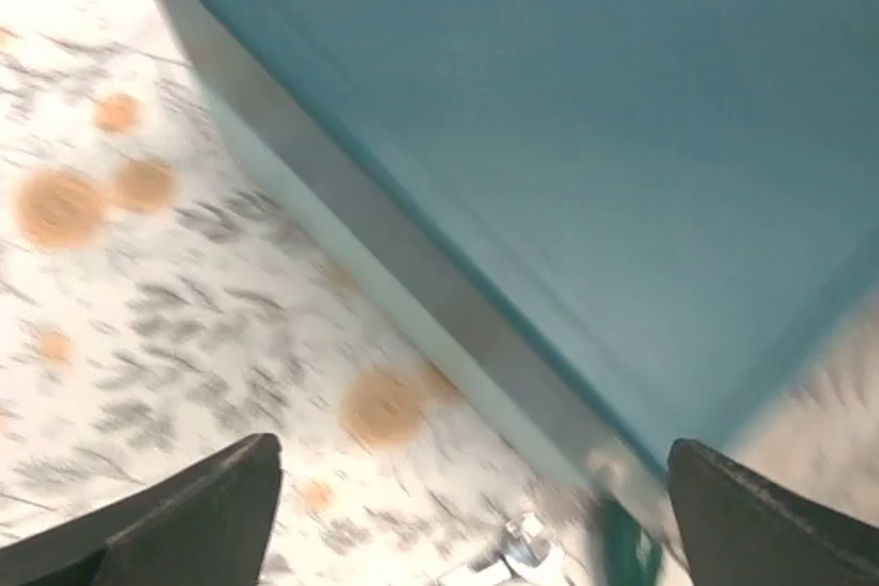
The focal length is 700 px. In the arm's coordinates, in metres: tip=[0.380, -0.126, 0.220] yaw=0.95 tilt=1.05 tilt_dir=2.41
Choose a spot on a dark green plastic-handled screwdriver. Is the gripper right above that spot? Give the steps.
Dark green plastic-handled screwdriver: pixel (633, 556)
Going straight down, the gripper lands at: (400, 468)
Offset right in the image ≈ 0.109 m
Offset up in the image ≈ -0.041 m
Image right, in the arm's axes = (cos(yaw), sin(yaw)) = (cos(0.95), sin(0.95)) = (0.582, 0.813)
Image up, in the arm's axes = (-sin(yaw), cos(yaw)) = (-0.813, 0.582)
Move = offset right * image right + offset up * image up = 0.109 * (0.582, 0.813) + (-0.041) * (-0.813, 0.582) = (0.097, 0.065) m
Target = tip + move = (0.380, -0.126) + (0.097, 0.065) = (0.477, -0.061) m
Distance to move = sqrt(0.097^2 + 0.065^2) = 0.117 m
Lined up (within 0.02 m)? 0.117 >= 0.02, so no
